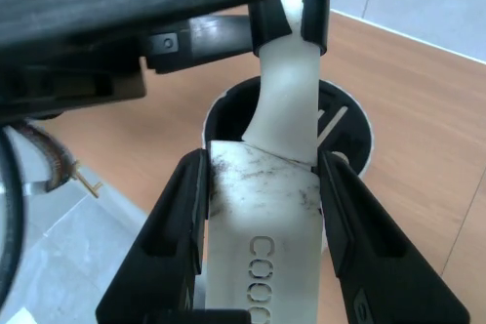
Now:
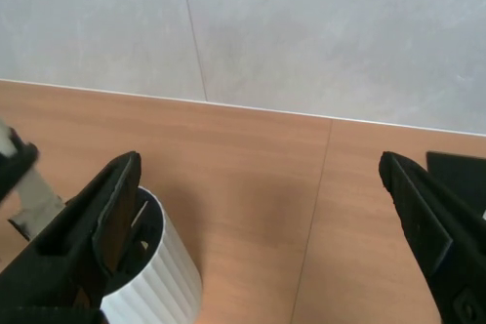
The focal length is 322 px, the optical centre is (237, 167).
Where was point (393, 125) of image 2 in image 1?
out of view
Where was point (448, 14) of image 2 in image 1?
out of view
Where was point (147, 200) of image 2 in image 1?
[347, 106]
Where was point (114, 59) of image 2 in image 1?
out of view
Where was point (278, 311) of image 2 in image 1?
hidden
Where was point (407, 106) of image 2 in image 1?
out of view
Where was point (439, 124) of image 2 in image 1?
out of view
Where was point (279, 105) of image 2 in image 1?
[455, 45]
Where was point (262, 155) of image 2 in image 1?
[423, 99]
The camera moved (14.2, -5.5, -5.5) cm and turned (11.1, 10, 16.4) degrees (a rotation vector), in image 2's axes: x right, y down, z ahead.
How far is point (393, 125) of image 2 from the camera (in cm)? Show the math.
Same point in image 1: out of view, so can't triangulate
Depth ≈ 72.5 cm
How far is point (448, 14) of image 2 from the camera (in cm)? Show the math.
Same point in image 1: out of view, so can't triangulate
Depth ≈ 54.7 cm
